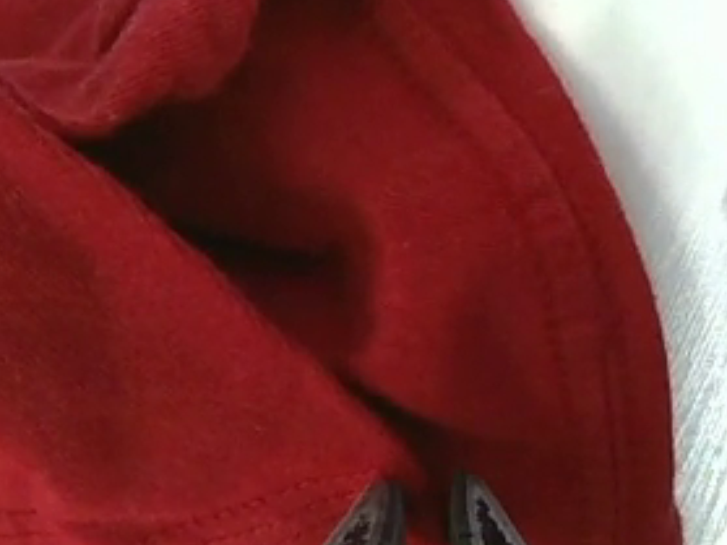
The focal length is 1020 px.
So how far away from us is the surface at (637, 19) in this picture?
Answer:
Roughly 0.137 meters from the viewpoint.
So how far away from us is the surface at (22, 14) in this picture?
Answer:
Roughly 0.146 meters from the viewpoint.
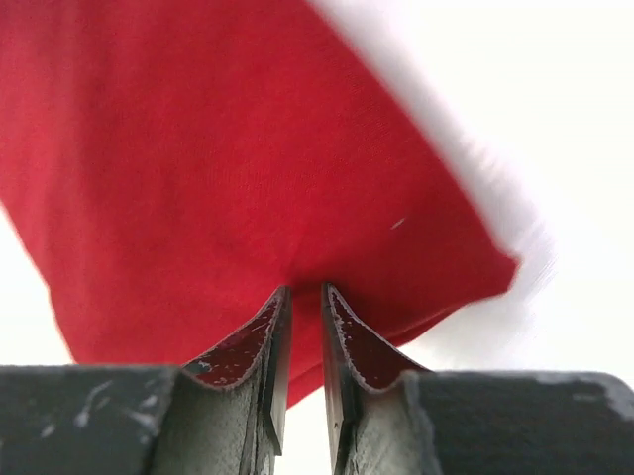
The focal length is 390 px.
So how far away from us is the surface at (605, 42) in this picture?
Answer:
Roughly 0.102 meters from the viewpoint.
So how far away from us is the surface at (205, 155) in this picture?
Answer:
Roughly 0.163 meters from the viewpoint.
